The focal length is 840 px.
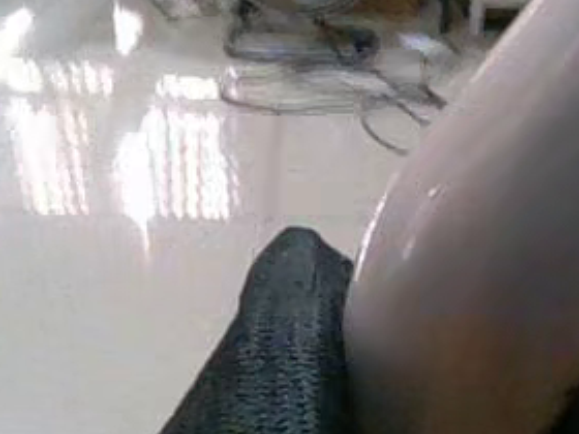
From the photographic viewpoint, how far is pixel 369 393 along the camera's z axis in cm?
7.3

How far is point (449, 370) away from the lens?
6.4 centimetres

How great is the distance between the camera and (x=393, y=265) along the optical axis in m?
0.069

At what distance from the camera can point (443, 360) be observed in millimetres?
64

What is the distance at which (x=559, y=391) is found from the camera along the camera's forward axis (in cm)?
6.2

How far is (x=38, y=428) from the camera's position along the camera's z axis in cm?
98.1

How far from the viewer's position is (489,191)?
2.44 inches
